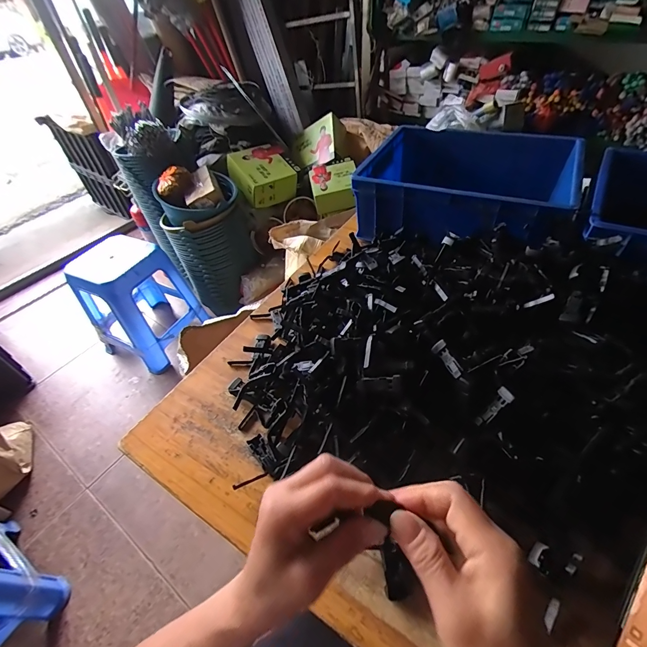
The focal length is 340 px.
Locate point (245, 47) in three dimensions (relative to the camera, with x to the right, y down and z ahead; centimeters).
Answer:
(-42.9, -152.2, 187.6)

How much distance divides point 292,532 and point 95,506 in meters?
1.16

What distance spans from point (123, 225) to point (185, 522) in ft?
5.93

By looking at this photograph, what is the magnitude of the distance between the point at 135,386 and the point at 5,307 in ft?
2.86

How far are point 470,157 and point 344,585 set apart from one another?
0.77m

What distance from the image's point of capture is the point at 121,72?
6.279ft

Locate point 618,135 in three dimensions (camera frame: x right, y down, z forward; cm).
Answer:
(118.3, -75.5, 136.2)

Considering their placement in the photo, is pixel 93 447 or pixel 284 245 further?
pixel 93 447

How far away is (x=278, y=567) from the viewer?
0.20 meters

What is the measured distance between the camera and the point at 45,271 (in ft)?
5.94

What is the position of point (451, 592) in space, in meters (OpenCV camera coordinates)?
(0.069, 0.144, 0.182)

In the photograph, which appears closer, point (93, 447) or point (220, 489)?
point (220, 489)

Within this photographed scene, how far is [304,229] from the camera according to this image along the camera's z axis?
3.188 feet

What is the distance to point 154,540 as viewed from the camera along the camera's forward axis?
97.7 centimetres

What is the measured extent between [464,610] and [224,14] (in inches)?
99.01

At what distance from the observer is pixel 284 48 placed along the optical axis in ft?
5.89

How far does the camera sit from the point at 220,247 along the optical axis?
1259 mm

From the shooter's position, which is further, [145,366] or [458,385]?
[145,366]

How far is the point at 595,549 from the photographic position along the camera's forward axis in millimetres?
295

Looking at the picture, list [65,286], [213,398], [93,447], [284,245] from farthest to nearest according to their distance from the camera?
[65,286] > [93,447] > [284,245] > [213,398]

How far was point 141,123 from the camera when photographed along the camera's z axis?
3.955ft

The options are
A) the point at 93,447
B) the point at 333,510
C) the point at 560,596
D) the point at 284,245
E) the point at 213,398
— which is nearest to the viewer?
the point at 333,510

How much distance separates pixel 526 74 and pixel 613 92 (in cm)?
33.8
